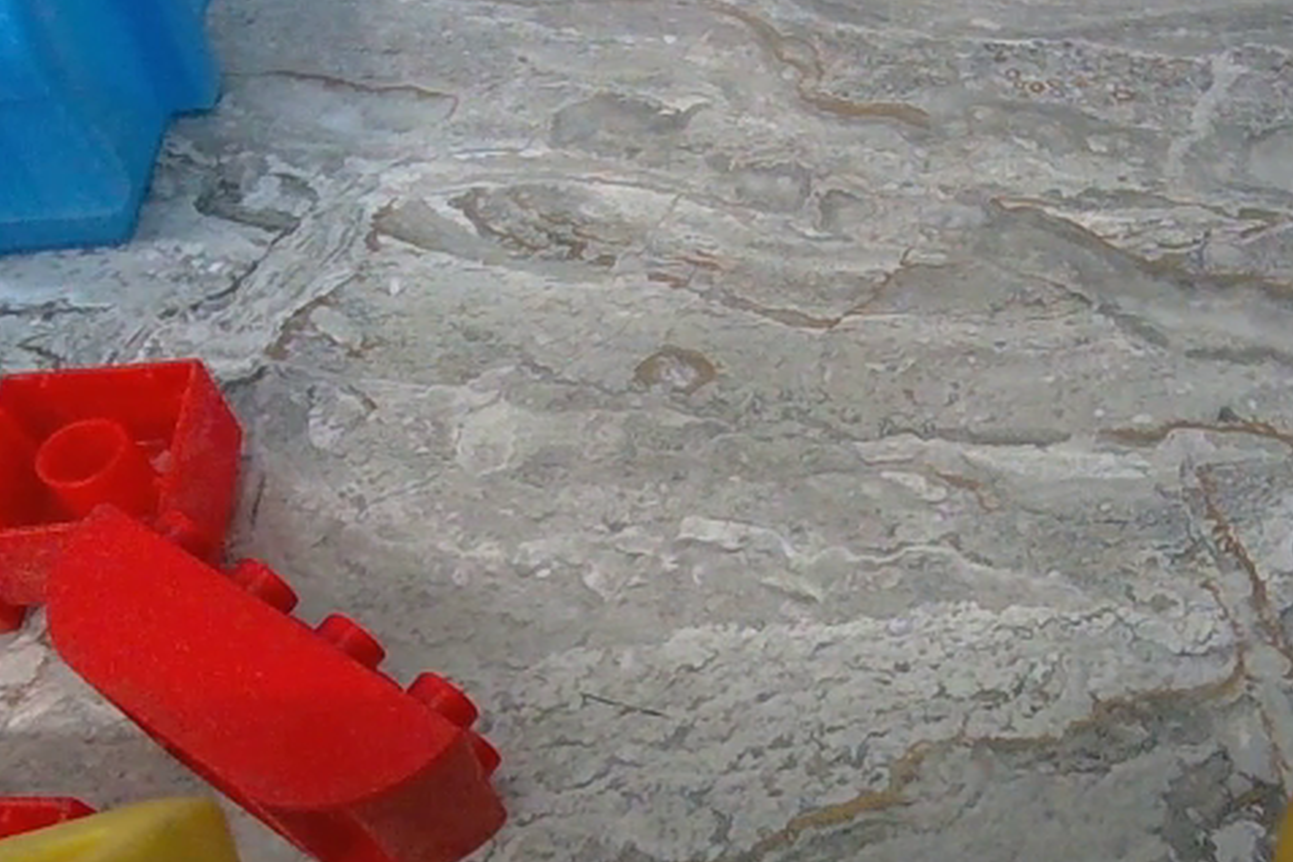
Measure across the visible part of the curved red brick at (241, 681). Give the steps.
Actual span: about 6.7 cm
Edges: (55, 563), (488, 838)
Span in pixels = sqrt((488 - 55)^2 + (838 - 563)^2) = 513 px
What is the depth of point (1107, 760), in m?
0.156
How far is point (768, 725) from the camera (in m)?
0.159
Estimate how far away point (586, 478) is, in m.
0.185
